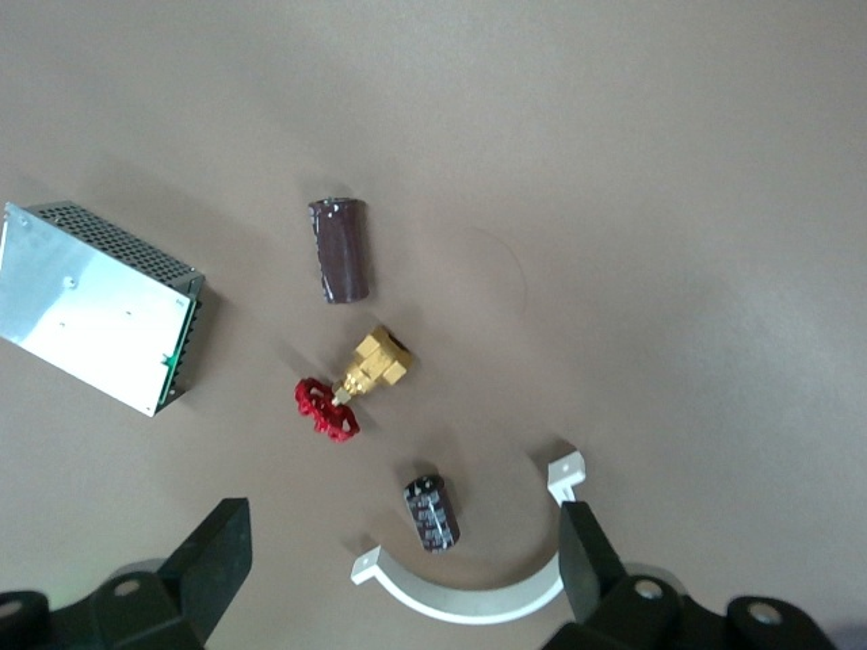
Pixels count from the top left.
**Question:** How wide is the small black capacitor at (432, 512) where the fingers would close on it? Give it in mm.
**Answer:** About 29 mm.

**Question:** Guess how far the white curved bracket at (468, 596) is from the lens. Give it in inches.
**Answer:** It's about 16.3 in away.

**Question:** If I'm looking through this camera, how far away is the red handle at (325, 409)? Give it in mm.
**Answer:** It's 340 mm away.

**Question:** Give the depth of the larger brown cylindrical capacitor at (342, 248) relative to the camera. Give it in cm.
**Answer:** 31.3 cm.

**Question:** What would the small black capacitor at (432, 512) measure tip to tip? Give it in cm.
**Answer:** Approximately 5.3 cm.

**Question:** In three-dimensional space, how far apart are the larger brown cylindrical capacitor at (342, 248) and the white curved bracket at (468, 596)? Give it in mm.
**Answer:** Around 290 mm.

